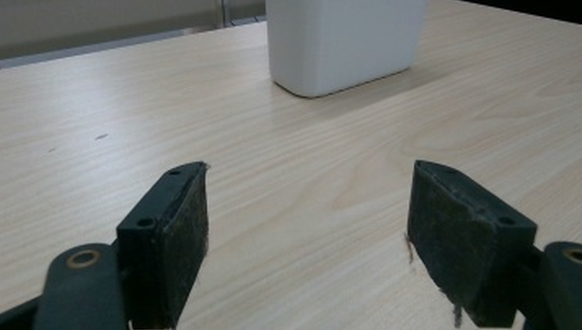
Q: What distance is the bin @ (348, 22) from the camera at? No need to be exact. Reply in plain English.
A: The camera is 27 cm from the bin @ (348, 22).
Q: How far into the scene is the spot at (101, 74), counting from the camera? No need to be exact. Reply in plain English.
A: Close to 34 cm.
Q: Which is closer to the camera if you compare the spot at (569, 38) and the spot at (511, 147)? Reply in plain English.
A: That's the spot at (511, 147).
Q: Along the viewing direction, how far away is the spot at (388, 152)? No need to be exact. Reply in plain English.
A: The camera is 24 cm from the spot at (388, 152).
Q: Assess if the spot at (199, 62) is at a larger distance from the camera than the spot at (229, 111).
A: yes
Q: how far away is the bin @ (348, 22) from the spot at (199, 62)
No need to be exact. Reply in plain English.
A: Roughly 17 cm in a straight line.
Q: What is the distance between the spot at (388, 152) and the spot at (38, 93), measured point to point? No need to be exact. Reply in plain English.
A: The distance is about 30 cm.
